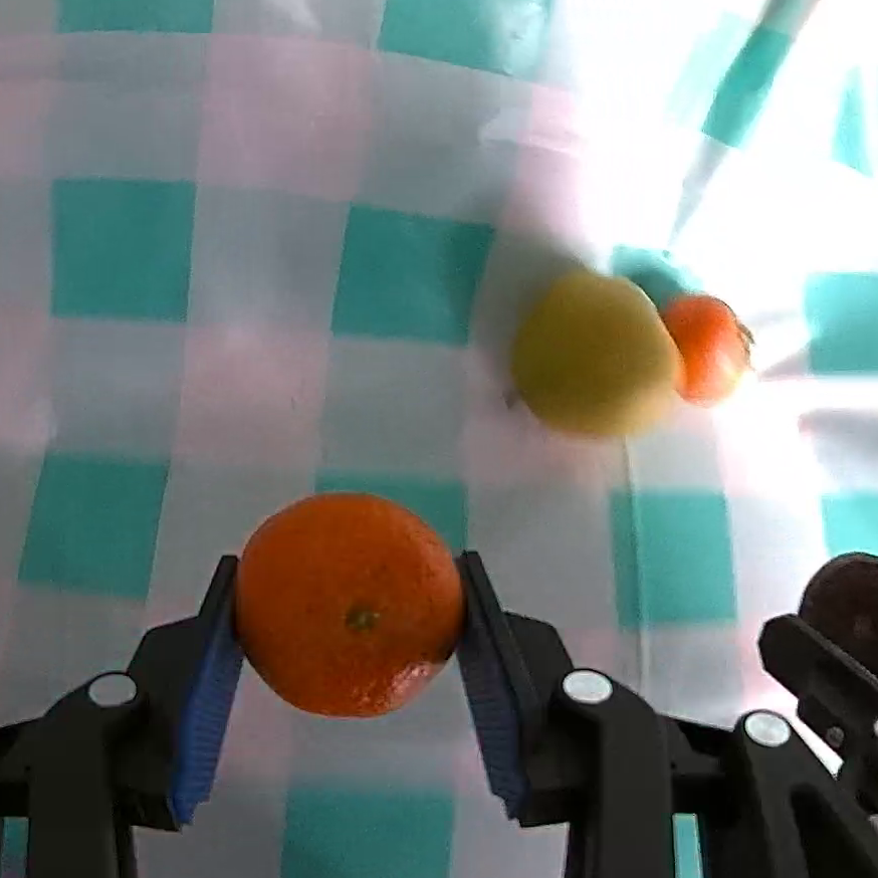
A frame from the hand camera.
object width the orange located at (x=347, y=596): 3.8 cm
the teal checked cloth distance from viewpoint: 20.5 cm
